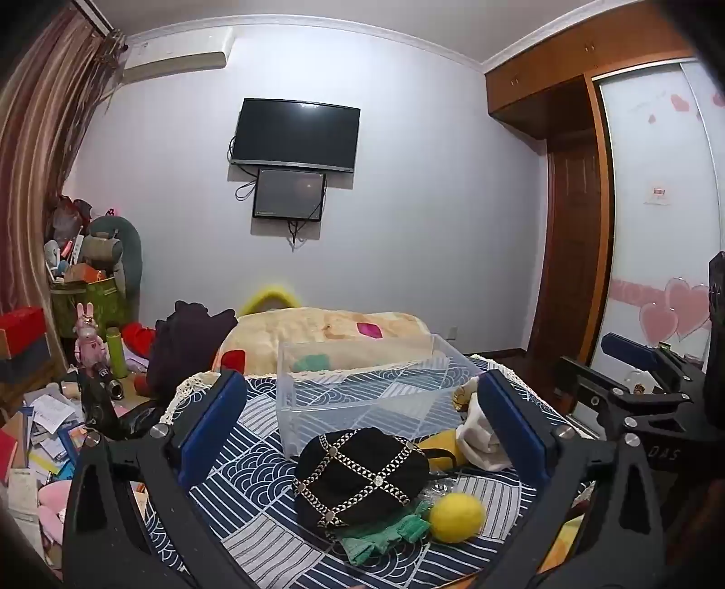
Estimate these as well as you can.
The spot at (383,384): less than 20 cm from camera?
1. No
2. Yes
1. No
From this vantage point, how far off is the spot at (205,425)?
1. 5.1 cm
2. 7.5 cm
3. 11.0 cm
2. 7.5 cm
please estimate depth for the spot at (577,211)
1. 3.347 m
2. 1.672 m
2. 1.672 m
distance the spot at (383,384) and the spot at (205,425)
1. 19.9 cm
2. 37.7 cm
2. 37.7 cm
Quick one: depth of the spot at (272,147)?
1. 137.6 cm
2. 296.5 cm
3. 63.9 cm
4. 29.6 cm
1. 137.6 cm
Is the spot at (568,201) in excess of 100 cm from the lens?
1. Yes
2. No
1. Yes
